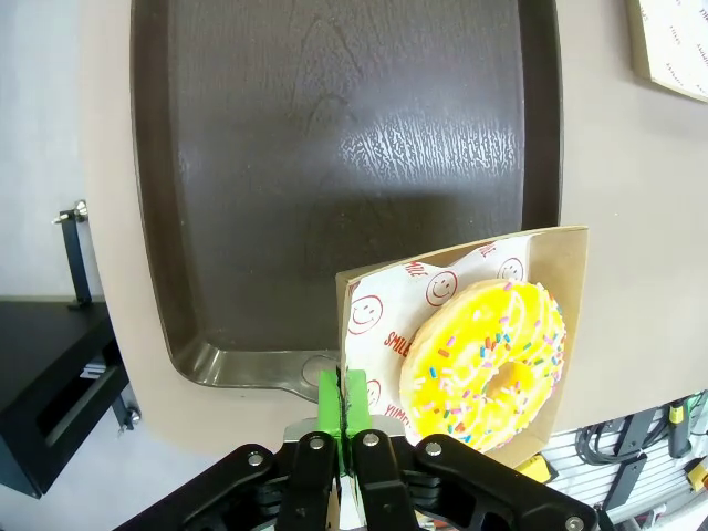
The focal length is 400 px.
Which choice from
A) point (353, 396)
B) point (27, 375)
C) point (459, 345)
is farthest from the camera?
point (27, 375)

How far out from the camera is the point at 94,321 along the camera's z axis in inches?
39.95

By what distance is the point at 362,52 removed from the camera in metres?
0.239

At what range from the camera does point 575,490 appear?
0.585m

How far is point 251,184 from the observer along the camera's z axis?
0.875ft

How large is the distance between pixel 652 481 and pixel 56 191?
1.874 m

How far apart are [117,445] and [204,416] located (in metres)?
1.527

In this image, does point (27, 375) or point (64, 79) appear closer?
point (27, 375)

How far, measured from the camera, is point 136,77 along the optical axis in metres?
0.217

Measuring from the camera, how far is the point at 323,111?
251 mm

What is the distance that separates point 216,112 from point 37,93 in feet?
4.296

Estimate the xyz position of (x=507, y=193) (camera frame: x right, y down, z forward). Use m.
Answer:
(0.110, -0.055, 0.270)

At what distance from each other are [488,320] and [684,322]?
0.332 meters

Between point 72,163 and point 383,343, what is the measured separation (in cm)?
134.0

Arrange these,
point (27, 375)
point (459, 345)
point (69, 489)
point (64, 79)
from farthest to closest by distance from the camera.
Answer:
point (69, 489)
point (64, 79)
point (27, 375)
point (459, 345)

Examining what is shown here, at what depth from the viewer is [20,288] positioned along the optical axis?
117.7cm

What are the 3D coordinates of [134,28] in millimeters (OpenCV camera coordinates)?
(-146, -161, 203)

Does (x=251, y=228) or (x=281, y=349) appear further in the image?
(x=281, y=349)

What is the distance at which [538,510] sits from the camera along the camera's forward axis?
2.86 inches

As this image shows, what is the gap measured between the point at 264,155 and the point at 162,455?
161.4cm

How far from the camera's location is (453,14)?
23.0 cm

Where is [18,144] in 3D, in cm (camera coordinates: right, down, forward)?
(-119.1, -44.7, 100.7)

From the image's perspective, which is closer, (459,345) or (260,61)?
(459,345)
